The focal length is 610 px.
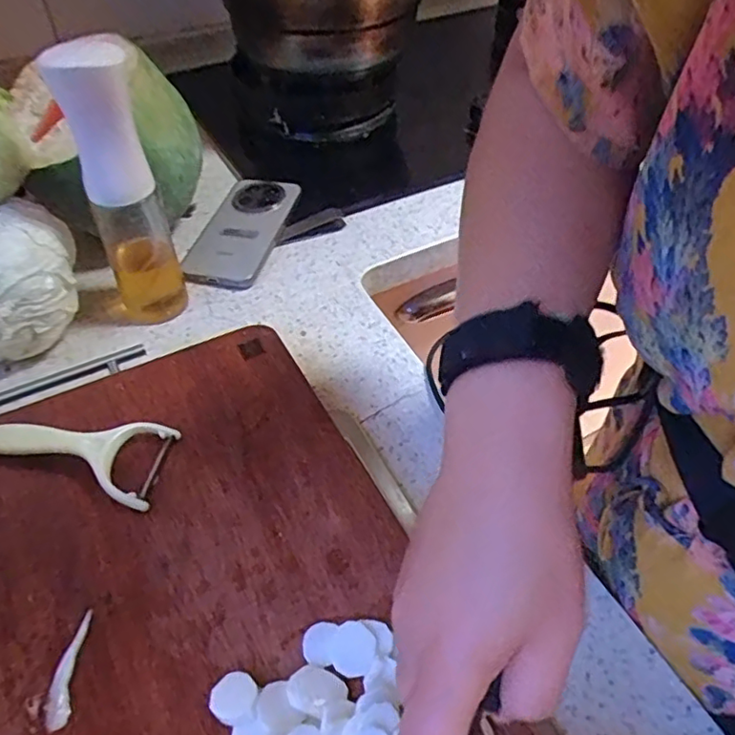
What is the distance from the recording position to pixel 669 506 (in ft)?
1.040

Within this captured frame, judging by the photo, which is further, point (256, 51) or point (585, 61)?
point (256, 51)

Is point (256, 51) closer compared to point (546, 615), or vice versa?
point (546, 615)

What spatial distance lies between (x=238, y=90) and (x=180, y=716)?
76.2cm

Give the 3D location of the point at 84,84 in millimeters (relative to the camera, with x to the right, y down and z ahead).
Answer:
(-183, -183, 396)

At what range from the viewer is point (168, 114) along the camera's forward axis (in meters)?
0.547

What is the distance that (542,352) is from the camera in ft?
0.797

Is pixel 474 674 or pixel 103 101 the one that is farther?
pixel 103 101

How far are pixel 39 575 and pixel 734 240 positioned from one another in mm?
383

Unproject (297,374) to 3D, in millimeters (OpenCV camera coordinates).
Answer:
(-53, 5, 459)

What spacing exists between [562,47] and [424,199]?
440mm

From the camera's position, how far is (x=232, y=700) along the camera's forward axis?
30.4 cm

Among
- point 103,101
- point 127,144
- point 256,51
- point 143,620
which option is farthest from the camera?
point 256,51

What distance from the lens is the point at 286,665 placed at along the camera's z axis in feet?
1.071

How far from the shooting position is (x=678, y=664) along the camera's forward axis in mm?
351

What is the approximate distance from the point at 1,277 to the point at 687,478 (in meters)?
0.453

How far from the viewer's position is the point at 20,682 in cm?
31.7

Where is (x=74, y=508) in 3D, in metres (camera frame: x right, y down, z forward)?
(-0.181, 0.087, 0.379)

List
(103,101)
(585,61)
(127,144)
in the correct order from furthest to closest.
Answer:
(127,144) > (103,101) > (585,61)

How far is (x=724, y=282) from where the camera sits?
0.219 m

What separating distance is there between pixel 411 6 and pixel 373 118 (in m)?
0.133

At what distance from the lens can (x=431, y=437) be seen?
18.33 inches

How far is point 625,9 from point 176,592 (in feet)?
1.155
